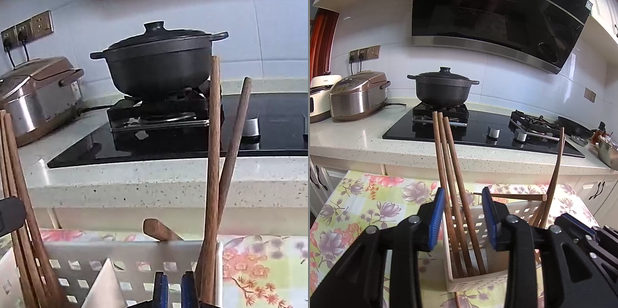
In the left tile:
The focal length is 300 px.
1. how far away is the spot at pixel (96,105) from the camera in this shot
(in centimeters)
103.2
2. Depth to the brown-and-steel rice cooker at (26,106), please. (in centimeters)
72.8
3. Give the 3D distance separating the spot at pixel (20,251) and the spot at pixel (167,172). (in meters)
0.243
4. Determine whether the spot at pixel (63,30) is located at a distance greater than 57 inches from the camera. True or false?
false
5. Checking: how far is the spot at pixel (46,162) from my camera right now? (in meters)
0.564
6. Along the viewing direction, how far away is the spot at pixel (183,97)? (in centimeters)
59.1
